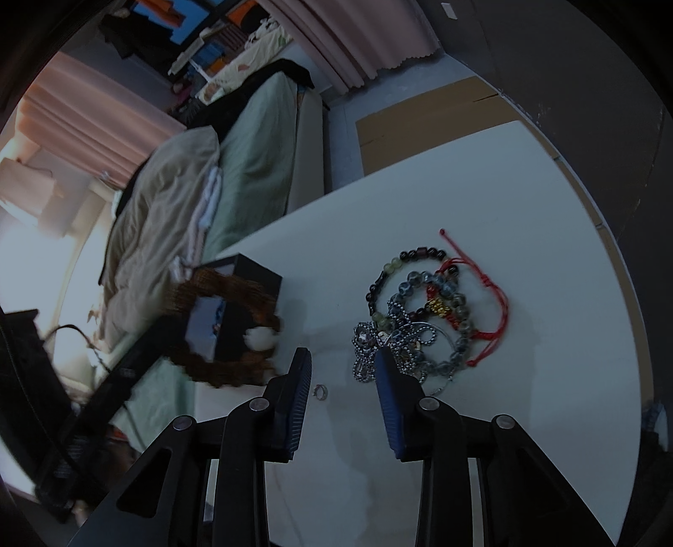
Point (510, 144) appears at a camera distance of 163 millimetres.
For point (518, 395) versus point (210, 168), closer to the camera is point (518, 395).
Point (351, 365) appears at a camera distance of 188 millimetres.
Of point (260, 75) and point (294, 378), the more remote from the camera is point (260, 75).
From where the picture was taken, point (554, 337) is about 113 millimetres away.
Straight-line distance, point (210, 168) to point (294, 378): 660 millimetres.
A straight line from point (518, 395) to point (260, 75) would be 1343 millimetres long.
